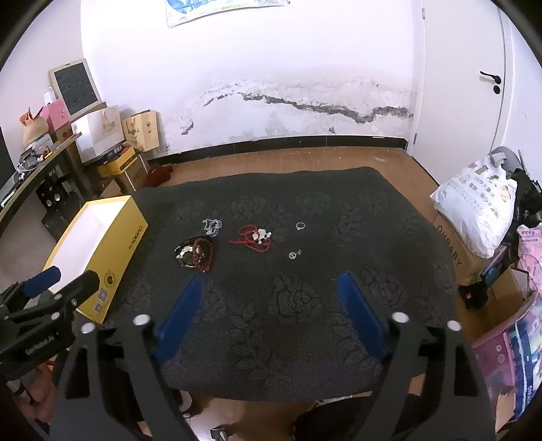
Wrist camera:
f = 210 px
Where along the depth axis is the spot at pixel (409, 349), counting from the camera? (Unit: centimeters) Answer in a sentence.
Measured from the camera, the spot at pixel (409, 349) is 5.3 centimeters away.
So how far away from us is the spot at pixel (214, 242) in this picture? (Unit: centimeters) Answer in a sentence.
The camera is separated from the spot at pixel (214, 242) by 43.7 centimeters.
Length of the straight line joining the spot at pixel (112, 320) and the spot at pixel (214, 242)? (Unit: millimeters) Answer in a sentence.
The distance of the spot at pixel (112, 320) from the spot at pixel (214, 242) is about 300 millimeters.
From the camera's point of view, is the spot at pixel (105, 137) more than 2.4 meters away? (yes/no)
No.
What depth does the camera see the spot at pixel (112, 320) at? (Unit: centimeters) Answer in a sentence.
Relative to the camera, the spot at pixel (112, 320) sits at a depth of 29.8 centimeters.
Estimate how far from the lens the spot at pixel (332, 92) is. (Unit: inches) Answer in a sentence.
From the viewpoint of this photo, the spot at pixel (332, 92) is 53.5 inches away.
